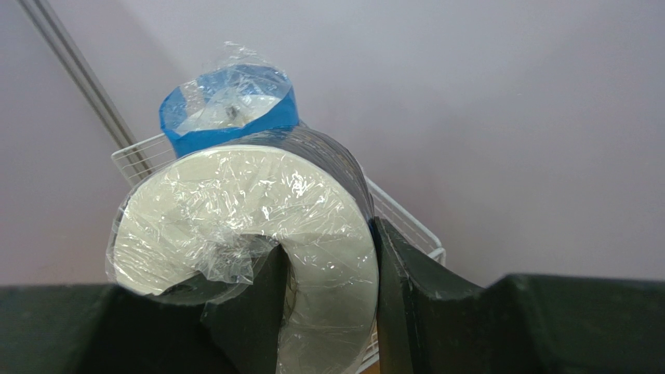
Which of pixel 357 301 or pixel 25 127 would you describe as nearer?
pixel 357 301

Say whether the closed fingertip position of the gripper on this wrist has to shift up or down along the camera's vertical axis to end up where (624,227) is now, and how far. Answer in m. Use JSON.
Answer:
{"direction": "down", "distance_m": 0.035}

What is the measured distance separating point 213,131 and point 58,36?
0.62m

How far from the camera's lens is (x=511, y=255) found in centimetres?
52.5

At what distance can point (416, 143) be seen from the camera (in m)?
0.47

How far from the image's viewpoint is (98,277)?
76.8 cm

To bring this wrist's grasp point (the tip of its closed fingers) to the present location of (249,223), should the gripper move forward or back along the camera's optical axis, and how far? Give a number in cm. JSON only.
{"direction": "back", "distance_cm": 3.9}

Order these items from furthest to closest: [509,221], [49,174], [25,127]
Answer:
[49,174], [25,127], [509,221]

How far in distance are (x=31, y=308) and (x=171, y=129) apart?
242 millimetres

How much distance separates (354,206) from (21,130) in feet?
2.51

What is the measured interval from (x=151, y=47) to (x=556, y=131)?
605 mm

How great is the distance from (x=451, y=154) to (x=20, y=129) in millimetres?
749

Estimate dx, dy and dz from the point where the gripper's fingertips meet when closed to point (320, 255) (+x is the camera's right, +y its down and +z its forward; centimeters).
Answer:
(-0.2, 0.6, -3.8)

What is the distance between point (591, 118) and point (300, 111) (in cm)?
36.4

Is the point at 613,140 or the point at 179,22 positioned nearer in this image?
the point at 613,140

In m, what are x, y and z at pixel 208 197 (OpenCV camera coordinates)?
(-0.039, 0.004, 0.110)

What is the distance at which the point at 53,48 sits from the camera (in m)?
0.63

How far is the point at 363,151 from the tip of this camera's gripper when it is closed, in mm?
373

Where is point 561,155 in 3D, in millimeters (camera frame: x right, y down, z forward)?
(277, -36, 394)

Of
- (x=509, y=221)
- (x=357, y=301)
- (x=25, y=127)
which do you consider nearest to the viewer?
(x=357, y=301)

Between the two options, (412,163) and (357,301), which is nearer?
(357,301)

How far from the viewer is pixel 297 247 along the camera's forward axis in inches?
4.39

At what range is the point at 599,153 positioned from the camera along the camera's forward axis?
1.228ft

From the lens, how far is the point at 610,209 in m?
0.41

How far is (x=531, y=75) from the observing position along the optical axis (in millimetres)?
353

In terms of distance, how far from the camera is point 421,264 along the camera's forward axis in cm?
9.0

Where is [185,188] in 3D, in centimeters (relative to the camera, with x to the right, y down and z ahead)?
(-4.7, 0.1, 11.1)
